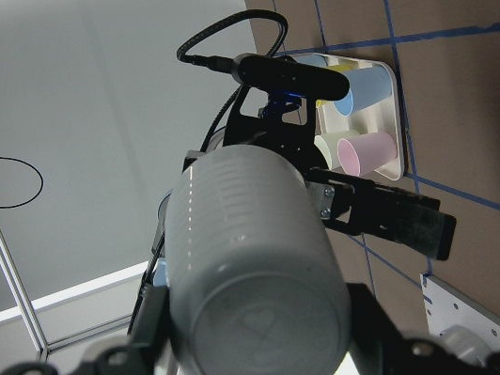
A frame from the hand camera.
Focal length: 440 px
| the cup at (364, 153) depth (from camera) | 0.756 m |
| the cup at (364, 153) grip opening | 0.065 m |
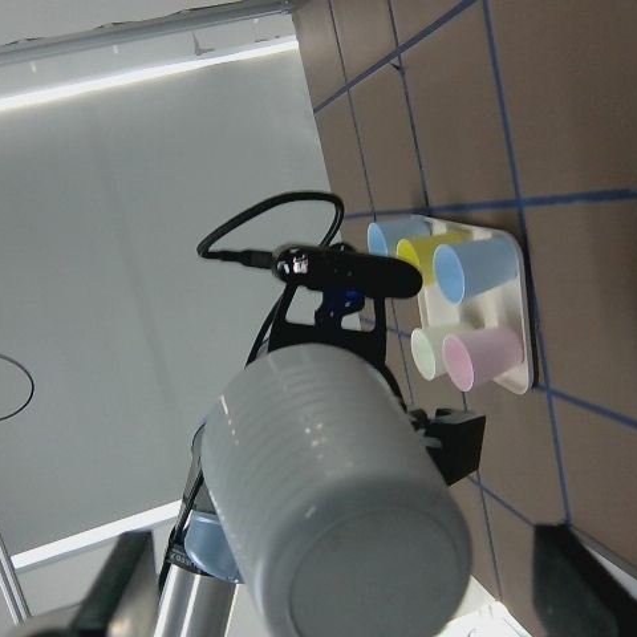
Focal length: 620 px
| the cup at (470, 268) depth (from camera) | 0.739 m |
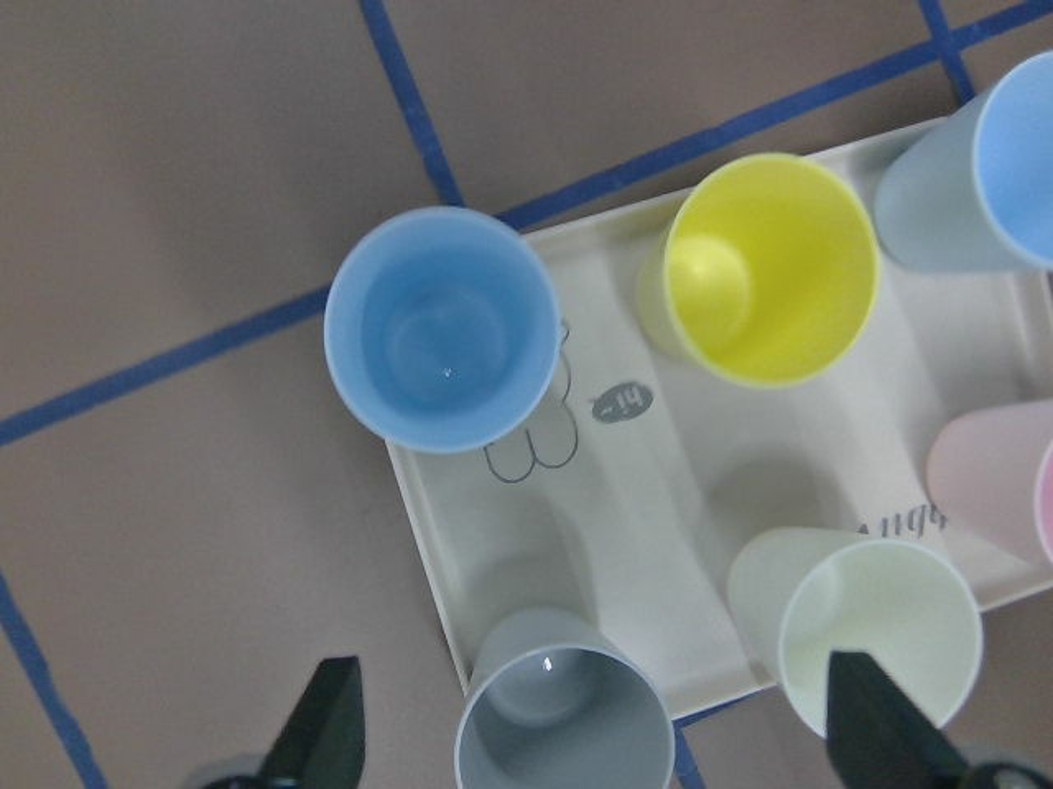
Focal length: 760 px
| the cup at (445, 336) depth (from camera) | 0.319 m |
